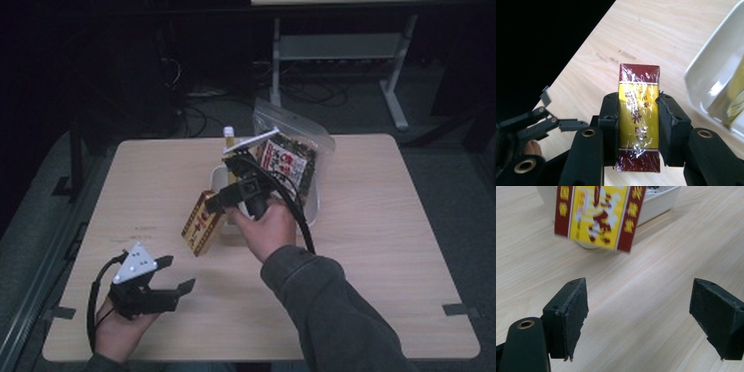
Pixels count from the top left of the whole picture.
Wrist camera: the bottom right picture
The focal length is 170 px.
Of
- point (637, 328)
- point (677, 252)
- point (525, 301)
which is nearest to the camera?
point (637, 328)

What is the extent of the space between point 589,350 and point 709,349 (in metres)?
0.124

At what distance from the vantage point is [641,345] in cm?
17.3

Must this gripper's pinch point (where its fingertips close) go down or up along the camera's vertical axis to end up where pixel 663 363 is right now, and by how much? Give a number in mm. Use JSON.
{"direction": "down", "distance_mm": 75}

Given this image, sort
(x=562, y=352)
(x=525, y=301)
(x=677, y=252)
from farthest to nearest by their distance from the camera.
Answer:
(x=677, y=252) → (x=525, y=301) → (x=562, y=352)

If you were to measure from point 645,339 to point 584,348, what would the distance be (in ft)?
0.207

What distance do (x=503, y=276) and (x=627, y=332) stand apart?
0.592 ft

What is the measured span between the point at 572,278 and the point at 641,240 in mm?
126

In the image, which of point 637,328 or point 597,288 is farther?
point 597,288

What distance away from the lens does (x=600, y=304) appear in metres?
0.202

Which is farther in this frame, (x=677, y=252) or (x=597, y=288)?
(x=677, y=252)

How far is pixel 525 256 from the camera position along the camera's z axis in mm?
251

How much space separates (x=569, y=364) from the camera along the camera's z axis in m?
0.162

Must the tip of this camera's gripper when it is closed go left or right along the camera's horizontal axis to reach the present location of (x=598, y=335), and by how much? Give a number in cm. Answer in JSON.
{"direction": "left", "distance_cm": 3.5}

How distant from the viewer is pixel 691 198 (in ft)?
1.179

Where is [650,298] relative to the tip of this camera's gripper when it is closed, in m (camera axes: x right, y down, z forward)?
(0.025, 0.017, 0.094)

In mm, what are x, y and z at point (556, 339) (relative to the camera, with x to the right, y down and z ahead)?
(-23, 22, 61)

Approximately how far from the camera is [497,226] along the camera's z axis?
29.5 cm

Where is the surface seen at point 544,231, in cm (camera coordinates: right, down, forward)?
(-12.7, -7.9, 28.6)

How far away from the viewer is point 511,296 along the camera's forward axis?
0.208 meters

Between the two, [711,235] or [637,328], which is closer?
[637,328]

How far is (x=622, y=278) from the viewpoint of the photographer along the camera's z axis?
22.6cm

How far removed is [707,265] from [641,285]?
0.107m

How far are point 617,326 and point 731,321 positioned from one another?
132 millimetres

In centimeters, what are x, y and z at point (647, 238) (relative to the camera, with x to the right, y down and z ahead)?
(4.5, -6.6, 27.6)

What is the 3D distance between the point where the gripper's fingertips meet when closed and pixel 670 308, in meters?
0.101

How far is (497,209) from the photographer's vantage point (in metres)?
0.330
